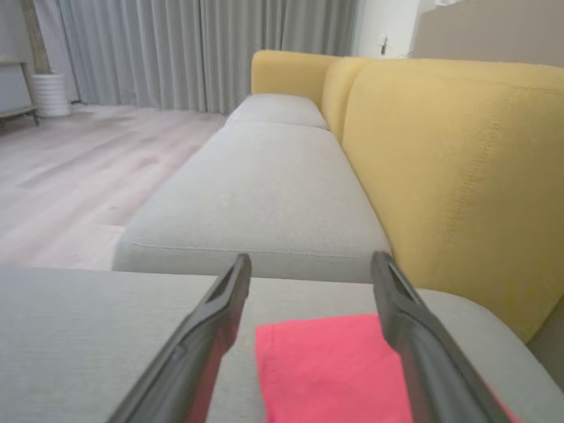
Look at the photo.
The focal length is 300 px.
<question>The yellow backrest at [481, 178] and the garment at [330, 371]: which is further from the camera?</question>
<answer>the yellow backrest</answer>
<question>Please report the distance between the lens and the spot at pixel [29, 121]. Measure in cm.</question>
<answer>approx. 276 centimeters</answer>
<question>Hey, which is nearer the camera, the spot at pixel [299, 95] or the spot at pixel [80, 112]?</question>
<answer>the spot at pixel [299, 95]</answer>
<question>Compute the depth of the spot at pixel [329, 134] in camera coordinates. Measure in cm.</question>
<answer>approx. 138 centimeters</answer>
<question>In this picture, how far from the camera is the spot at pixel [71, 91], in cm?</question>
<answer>approx. 354 centimeters</answer>
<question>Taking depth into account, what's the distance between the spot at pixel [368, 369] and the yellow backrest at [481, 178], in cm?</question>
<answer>approx. 35 centimeters</answer>
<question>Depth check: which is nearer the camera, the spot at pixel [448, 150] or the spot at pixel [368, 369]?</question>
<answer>the spot at pixel [368, 369]</answer>
